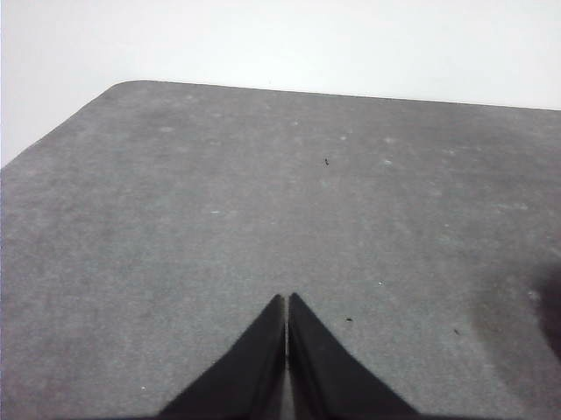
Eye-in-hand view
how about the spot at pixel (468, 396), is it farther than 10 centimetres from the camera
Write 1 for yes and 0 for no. 1
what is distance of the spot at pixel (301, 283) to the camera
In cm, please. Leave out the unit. 30.3
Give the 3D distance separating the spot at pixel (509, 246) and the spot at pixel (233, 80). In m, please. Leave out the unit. 0.527
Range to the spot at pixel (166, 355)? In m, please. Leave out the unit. 0.243
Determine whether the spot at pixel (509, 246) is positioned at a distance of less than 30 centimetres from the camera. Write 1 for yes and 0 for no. 0
